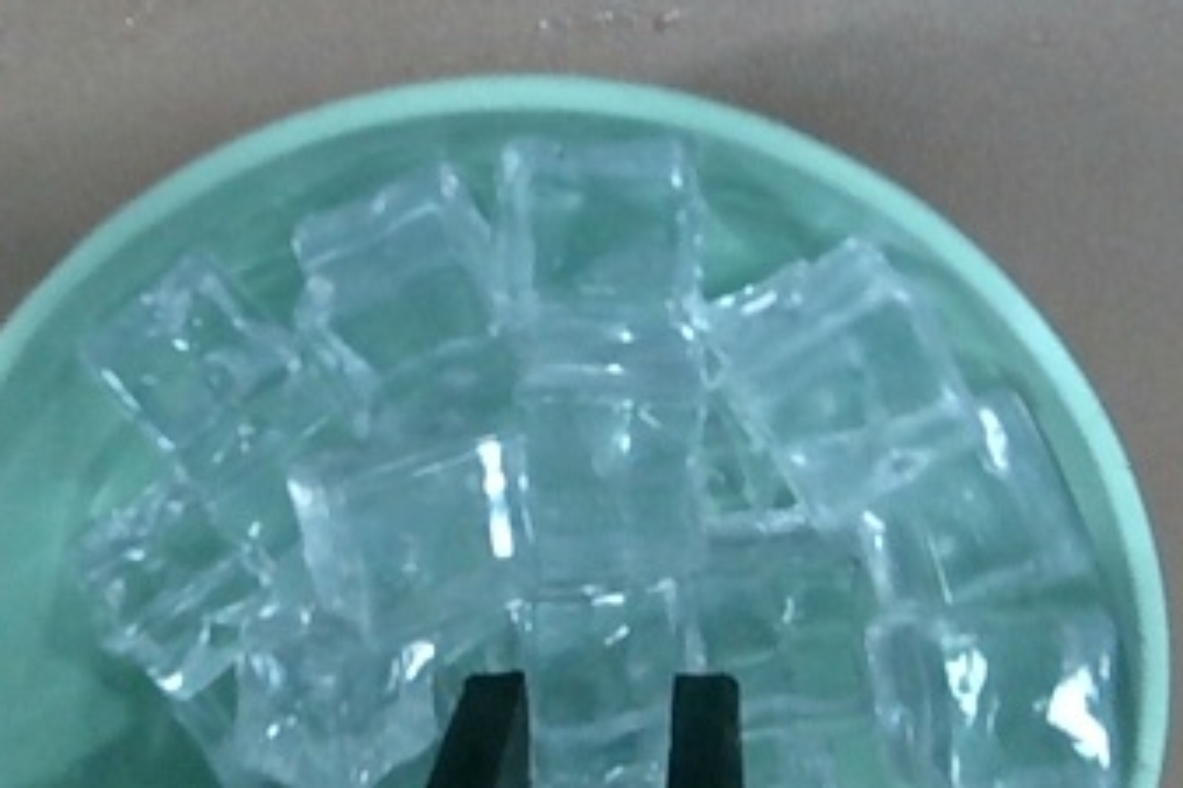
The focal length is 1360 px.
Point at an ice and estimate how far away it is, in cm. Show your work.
Position in the image: (995, 698)
Endpoints: (883, 716), (1114, 702)
Size in pixels = sqrt((1114 - 883)^2 + (716 - 702)^2) = 231 px
Actual size: about 2.7 cm
Distance = focal length * actual size / size in pixels = 1360 * 2.7 / 231 = 15.9 cm
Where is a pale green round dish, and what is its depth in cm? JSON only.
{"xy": [43, 768], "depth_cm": 15.4}
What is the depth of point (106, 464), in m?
0.153
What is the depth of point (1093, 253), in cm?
19.0
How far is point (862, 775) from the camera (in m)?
0.164
